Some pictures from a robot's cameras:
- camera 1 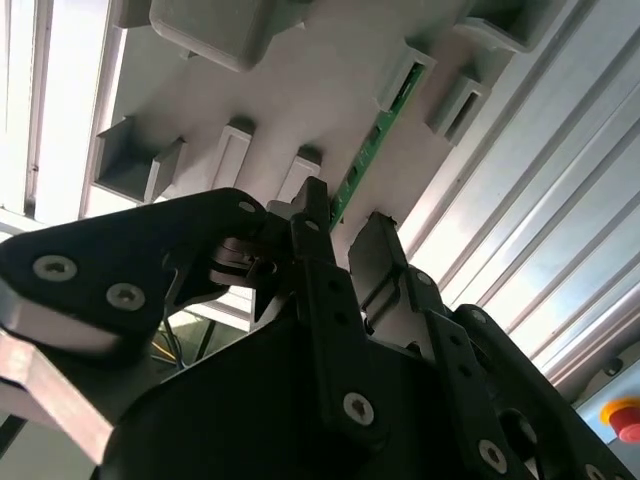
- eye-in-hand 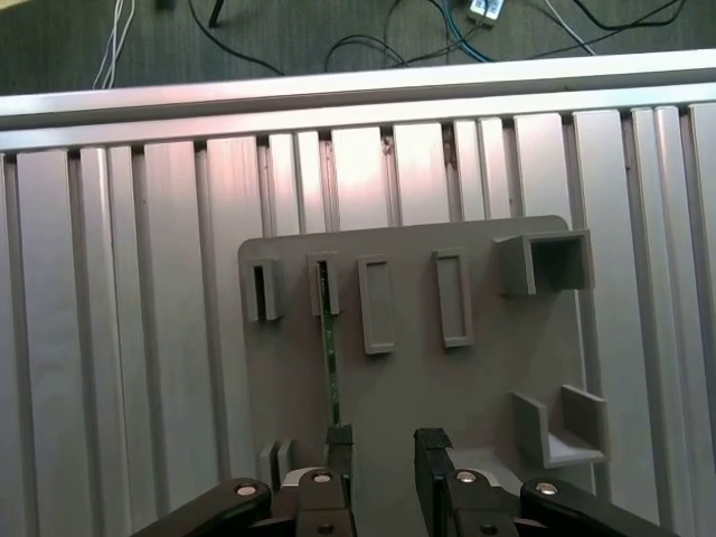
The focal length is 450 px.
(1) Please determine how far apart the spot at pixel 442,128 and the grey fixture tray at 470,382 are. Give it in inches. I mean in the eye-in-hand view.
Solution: Roughly 6.4 in
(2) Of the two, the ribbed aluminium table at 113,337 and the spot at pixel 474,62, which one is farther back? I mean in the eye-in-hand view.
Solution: The spot at pixel 474,62
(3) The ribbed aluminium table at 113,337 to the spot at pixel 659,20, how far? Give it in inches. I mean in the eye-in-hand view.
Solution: Roughly 58.8 in
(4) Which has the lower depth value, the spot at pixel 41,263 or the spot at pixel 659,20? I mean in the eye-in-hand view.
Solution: The spot at pixel 41,263
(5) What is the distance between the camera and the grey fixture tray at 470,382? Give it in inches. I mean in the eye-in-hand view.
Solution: Roughly 10.7 in
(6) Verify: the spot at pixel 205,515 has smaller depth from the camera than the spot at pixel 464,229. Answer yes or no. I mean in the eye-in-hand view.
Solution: Yes
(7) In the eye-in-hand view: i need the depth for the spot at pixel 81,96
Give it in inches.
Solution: Roughly 10.9 in
